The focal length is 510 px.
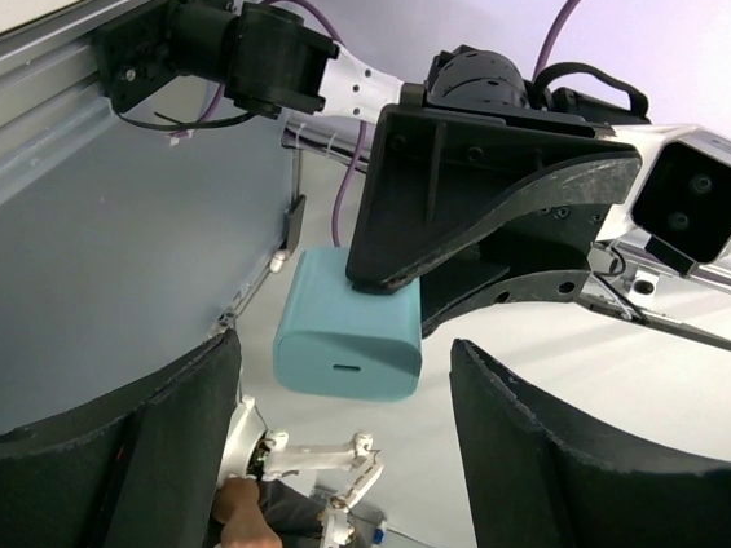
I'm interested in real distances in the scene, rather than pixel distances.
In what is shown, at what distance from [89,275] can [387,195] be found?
1.326 ft

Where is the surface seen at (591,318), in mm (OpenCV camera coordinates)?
(397, 78, 883)

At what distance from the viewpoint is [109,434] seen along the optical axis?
75 millimetres

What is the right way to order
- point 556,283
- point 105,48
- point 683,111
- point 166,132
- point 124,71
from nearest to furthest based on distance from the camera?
point 556,283 < point 105,48 < point 124,71 < point 166,132 < point 683,111

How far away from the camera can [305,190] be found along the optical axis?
96.4 centimetres

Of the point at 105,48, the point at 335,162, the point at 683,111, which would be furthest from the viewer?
the point at 335,162

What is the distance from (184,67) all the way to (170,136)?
8.6 cm

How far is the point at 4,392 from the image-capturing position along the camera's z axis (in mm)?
422

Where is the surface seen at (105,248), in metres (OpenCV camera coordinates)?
(-0.252, -0.024, 0.489)

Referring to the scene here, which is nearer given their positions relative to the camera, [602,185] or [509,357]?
[602,185]

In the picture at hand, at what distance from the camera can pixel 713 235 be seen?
0.21 metres

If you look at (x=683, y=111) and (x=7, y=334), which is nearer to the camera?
(x=7, y=334)

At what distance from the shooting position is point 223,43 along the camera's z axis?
0.44 meters

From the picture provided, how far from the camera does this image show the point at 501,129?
0.19 meters

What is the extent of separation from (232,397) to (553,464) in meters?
0.10

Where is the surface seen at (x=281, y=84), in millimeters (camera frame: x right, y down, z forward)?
(-71, -160, 430)

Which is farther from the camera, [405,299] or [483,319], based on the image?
[483,319]

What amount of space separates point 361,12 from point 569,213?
586 millimetres

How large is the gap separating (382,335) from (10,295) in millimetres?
386

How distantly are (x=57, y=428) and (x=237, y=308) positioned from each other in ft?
2.71

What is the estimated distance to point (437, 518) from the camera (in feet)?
5.43

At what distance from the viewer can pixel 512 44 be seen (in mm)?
650

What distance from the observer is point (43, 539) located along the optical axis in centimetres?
6.0
